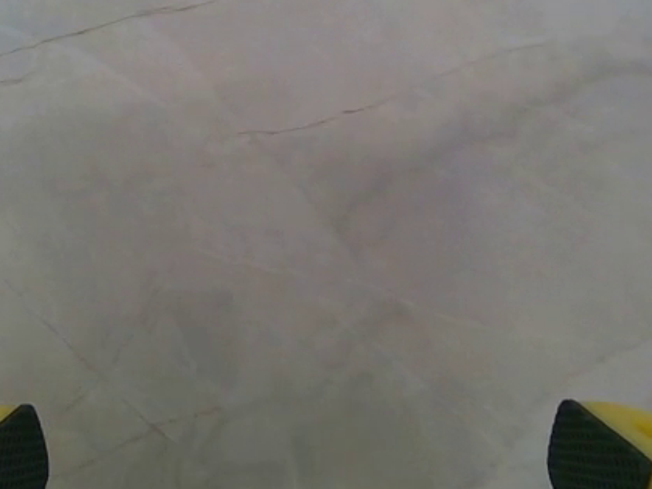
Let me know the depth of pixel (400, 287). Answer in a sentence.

The distance between the lens and pixel (400, 287) is 5.5 in.

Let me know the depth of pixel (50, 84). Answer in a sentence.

The distance between the lens and pixel (50, 84) is 5.0 in.

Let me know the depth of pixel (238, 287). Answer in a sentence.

The distance between the lens and pixel (238, 287) is 5.1 in.

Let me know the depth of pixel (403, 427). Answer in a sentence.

The distance between the lens and pixel (403, 427) is 5.3 in.

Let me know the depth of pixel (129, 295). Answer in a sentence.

The distance between the lens and pixel (129, 295) is 4.9 in.

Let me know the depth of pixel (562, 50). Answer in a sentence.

The distance between the lens and pixel (562, 50) is 6.3 in.

